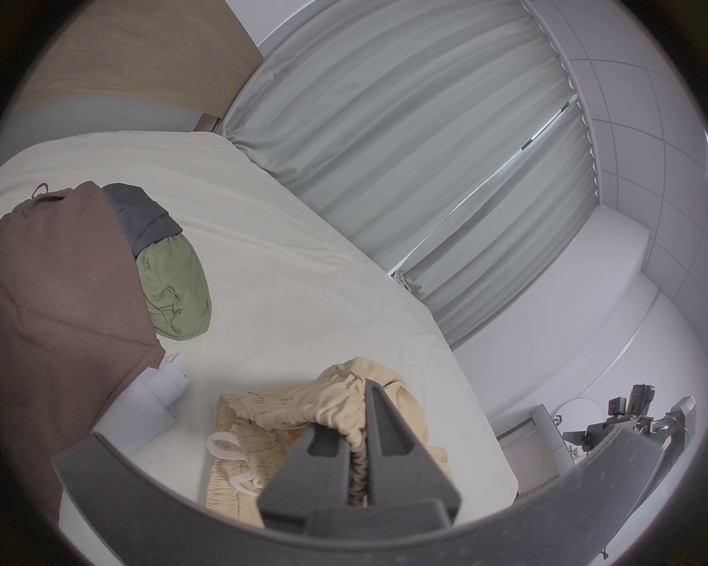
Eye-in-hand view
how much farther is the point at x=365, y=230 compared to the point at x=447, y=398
60.8 cm
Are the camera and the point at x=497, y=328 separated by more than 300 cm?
nope
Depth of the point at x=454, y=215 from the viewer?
117.5 cm
